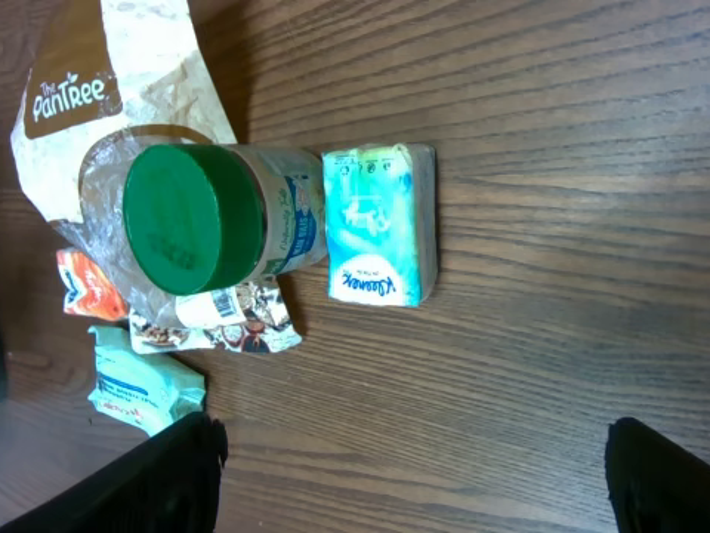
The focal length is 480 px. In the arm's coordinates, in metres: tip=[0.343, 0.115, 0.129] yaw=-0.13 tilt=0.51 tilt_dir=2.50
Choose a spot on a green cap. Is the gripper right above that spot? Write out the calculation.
Green cap: at (194, 215)
Where the gripper would land: (561, 292)
Error right in the picture ≈ -0.134 m
Error up in the picture ≈ 0.036 m
Picture right, in the arm's axes = (cos(yaw), sin(yaw)) = (cos(-0.13), sin(-0.13)) = (0.992, -0.130)
Picture up, in the arm's axes = (-sin(yaw), cos(yaw)) = (0.130, 0.992)
Move = error right × picture right + error up × picture up = -0.134 × (0.992, -0.130) + 0.036 × (0.130, 0.992) = (-0.128, 0.053) m
Goal = tip + move = (0.343, 0.115) + (-0.128, 0.053) = (0.215, 0.168) m
Distance to move = √((-0.128)² + 0.053²) = 0.139 m
Lined up (within 0.02 m)? 0.139 ≥ 0.02, so no
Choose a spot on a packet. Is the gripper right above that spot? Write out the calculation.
Packet: at (148, 393)
Where the gripper would land: (561, 292)
Error right in the picture ≈ -0.289 m
Error up in the picture ≈ -0.105 m
Picture right, in the arm's axes = (cos(yaw), sin(yaw)) = (cos(-0.13), sin(-0.13)) = (0.992, -0.130)
Picture up, in the arm's axes = (-sin(yaw), cos(yaw)) = (0.130, 0.992)
Move = error right × picture right + error up × picture up = -0.289 × (0.992, -0.130) + (-0.105) × (0.130, 0.992) = (-0.300, -0.067) m
Goal = tip + move = (0.343, 0.115) + (-0.300, -0.067) = (0.043, 0.048) m
Distance to move = √((-0.300)² + (-0.067)²) = 0.307 m
Lined up (within 0.02 m)? 0.307 ≥ 0.02, so no
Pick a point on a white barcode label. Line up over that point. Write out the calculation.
White barcode label: at (207, 310)
Where the gripper would land: (561, 292)
Error right in the picture ≈ -0.203 m
Error up in the picture ≈ -0.029 m
Picture right, in the arm's axes = (cos(yaw), sin(yaw)) = (cos(-0.13), sin(-0.13)) = (0.992, -0.130)
Picture up, in the arm's axes = (-sin(yaw), cos(yaw)) = (0.130, 0.992)
Move = error right × picture right + error up × picture up = -0.203 × (0.992, -0.130) + (-0.029) × (0.130, 0.992) = (-0.205, -0.002) m
Goal = tip + move = (0.343, 0.115) + (-0.205, -0.002) = (0.138, 0.113) m
Distance to move = √((-0.205)² + (-0.002)²) = 0.205 m
Lined up before moving (within 0.02 m)? 0.205 ≥ 0.02, so no
